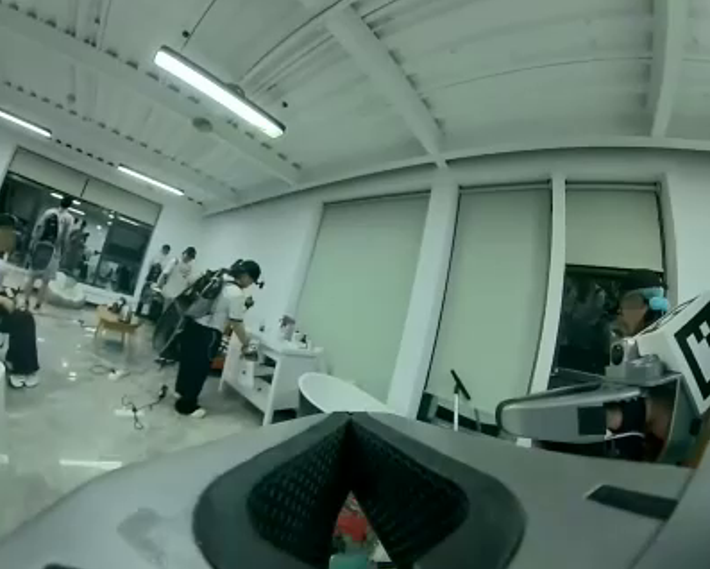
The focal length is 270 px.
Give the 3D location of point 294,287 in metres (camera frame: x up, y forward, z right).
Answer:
(-0.033, 3.212, -0.735)

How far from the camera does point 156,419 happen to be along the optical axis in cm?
168.4

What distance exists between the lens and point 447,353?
82.17 inches

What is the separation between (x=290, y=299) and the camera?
318.4 cm

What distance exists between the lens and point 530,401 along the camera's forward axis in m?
0.176

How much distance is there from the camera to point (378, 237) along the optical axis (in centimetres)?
282.6

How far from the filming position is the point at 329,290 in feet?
9.944

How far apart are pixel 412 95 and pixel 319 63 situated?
72.4 cm

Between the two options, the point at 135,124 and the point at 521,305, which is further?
the point at 135,124

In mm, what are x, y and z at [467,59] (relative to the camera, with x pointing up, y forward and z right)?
(1434, 1363, 734)

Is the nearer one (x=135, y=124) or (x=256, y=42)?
(x=256, y=42)

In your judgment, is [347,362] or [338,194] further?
[338,194]

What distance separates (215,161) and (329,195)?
1.916m

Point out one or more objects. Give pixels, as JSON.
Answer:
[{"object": "vacuum cleaner", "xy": [346, 544]}]

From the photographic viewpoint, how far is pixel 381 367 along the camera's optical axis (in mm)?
2412

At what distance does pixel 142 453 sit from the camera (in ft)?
4.079

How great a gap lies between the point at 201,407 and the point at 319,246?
222.2 cm

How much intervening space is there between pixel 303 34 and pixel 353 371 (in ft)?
9.217
